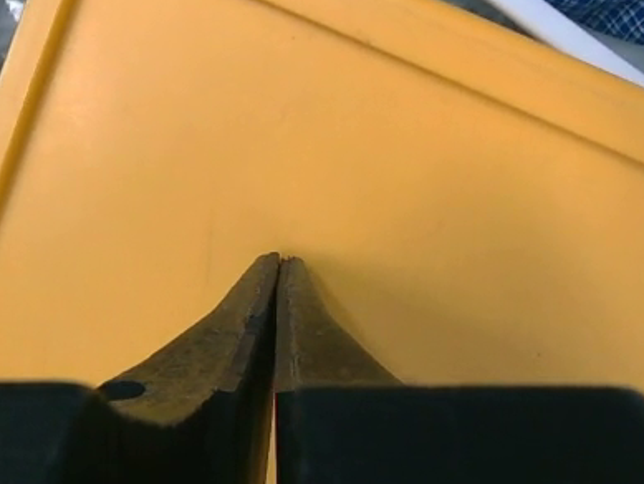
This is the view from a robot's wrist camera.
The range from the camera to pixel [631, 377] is 0.150 metres.
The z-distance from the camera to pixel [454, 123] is 0.140 metres.
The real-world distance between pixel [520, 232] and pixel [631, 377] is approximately 0.042 metres.
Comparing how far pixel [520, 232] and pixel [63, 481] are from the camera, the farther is pixel [520, 232].
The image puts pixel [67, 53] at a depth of 0.140 metres.
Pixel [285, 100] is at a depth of 0.140 metres.
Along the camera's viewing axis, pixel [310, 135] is 0.142 metres out.
